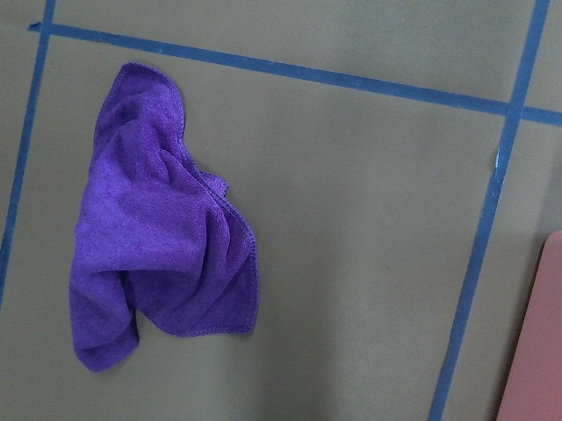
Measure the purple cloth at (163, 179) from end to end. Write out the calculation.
Real size ≈ 21.5 cm
Opposite edges: (163, 74), (163, 330)
Size in the image = 330 - 74 = 256 px
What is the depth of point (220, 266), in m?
0.321
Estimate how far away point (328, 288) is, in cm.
32.9
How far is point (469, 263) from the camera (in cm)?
31.0
